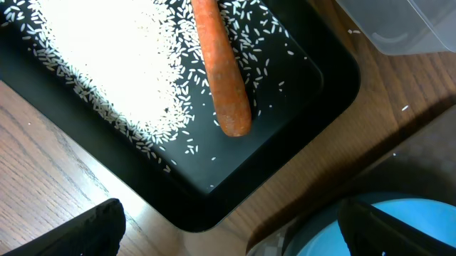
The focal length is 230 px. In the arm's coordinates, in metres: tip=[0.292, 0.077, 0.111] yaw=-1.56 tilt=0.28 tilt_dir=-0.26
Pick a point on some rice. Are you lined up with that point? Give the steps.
Rice: pixel (107, 57)
Going straight down, the gripper lands at: (219, 141)
Offset right in the image ~ -0.092 m
Offset up in the image ~ 0.073 m
Image right, in the arm's axes = (cos(yaw), sin(yaw)) = (cos(-1.56), sin(-1.56)) = (0.011, -1.000)
Image up, in the arm's axes = (-sin(yaw), cos(yaw)) = (1.000, 0.011)
Move = offset right * image right + offset up * image up = -0.092 * (0.011, -1.000) + 0.073 * (1.000, 0.011) = (0.072, 0.093) m
Target = tip + move = (0.292, 0.077) + (0.072, 0.093) = (0.364, 0.170) m
Distance to move = sqrt(0.072**2 + 0.093**2) = 0.118 m
Lined up (within 0.02 m)? 0.118 >= 0.02, so no
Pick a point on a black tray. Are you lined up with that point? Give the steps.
Black tray: pixel (285, 135)
Going straight down, the gripper lands at: (219, 141)
Offset right in the image ~ 0.059 m
Offset up in the image ~ 0.006 m
Image right, in the arm's axes = (cos(yaw), sin(yaw)) = (cos(-1.56), sin(-1.56)) = (0.011, -1.000)
Image up, in the arm's axes = (-sin(yaw), cos(yaw)) = (1.000, 0.011)
Move = offset right * image right + offset up * image up = 0.059 * (0.011, -1.000) + 0.006 * (1.000, 0.011) = (0.007, -0.059) m
Target = tip + move = (0.292, 0.077) + (0.007, -0.059) = (0.299, 0.018) m
Distance to move = sqrt(0.007**2 + (-0.059)**2) = 0.059 m
Lined up (within 0.02 m)? 0.059 >= 0.02, so no
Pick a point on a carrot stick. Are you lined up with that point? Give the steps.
Carrot stick: pixel (222, 71)
Going straight down, the gripper lands at: (219, 141)
Offset right in the image ~ 0.003 m
Offset up in the image ~ 0.061 m
Image right, in the arm's axes = (cos(yaw), sin(yaw)) = (cos(-1.56), sin(-1.56)) = (0.011, -1.000)
Image up, in the arm's axes = (-sin(yaw), cos(yaw)) = (1.000, 0.011)
Move = offset right * image right + offset up * image up = 0.003 * (0.011, -1.000) + 0.061 * (1.000, 0.011) = (0.061, -0.002) m
Target = tip + move = (0.292, 0.077) + (0.061, -0.002) = (0.353, 0.075) m
Distance to move = sqrt(0.061**2 + (-0.002)**2) = 0.061 m
Lined up (within 0.02 m)? 0.061 >= 0.02, so no
